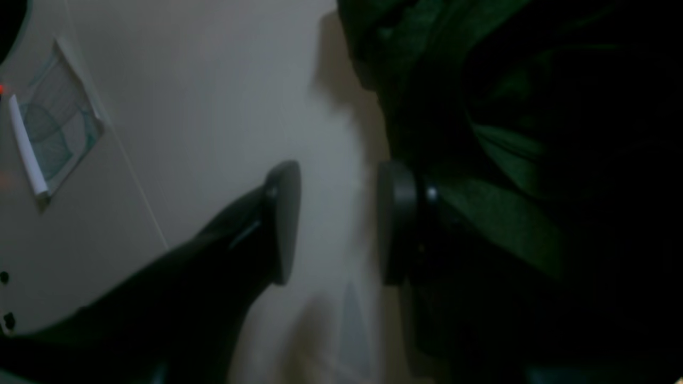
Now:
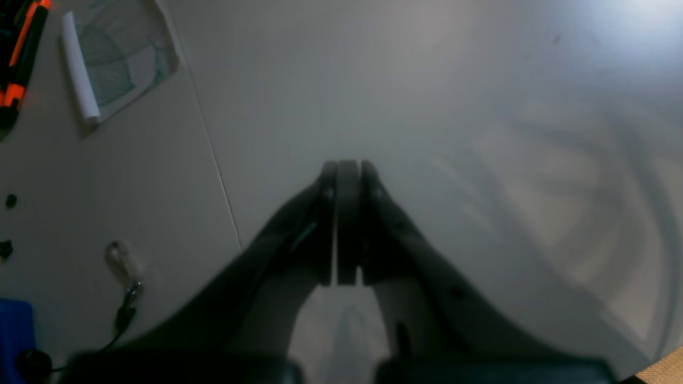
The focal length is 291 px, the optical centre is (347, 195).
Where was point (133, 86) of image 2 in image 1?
[71, 154]
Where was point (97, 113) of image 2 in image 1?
[45, 187]
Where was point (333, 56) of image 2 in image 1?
[234, 88]
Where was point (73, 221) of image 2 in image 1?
[50, 290]
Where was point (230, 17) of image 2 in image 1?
[139, 68]
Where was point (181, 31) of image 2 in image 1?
[101, 92]
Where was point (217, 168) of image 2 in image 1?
[154, 221]
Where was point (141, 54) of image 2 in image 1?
[73, 122]
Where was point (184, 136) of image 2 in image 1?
[121, 195]
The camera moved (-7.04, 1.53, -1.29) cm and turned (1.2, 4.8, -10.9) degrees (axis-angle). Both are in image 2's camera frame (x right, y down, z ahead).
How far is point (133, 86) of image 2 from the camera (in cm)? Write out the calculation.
Same point in image 1: (71, 154)
Lens distortion: small
With the camera's turn undone = (71, 154) rotated by (-1.2, -4.8, 10.9) degrees = (36, 99)
Shift in x = 36 - 133 = -97 px
Pixels from centre = 36 - 347 = -311 px
Depth = (focal length * move right - pixels from centre * move ahead) / shift = (291 * (-7.04) - (-311) * (-1.29)) / (-97) = (-2048.64 - 401.19) / (-97) = -2449.83 / (-97) = 25.3 cm
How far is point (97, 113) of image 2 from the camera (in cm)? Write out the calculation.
Same point in image 1: (45, 187)
Lens distortion: small
With the camera's turn undone = (45, 187) rotated by (-1.2, -4.8, 10.9) degrees = (-2, 128)
Shift in x = -2 - 97 = -99 px
Pixels from centre = -2 - 347 = -349 px
Depth = (focal length * move right - pixels from centre * move ahead) / shift = (291 * (-7.04) - (-349) * (-1.29)) / (-99) = (-2048.64 - 450.21) / (-99) = -2498.85 / (-99) = 25.2 cm
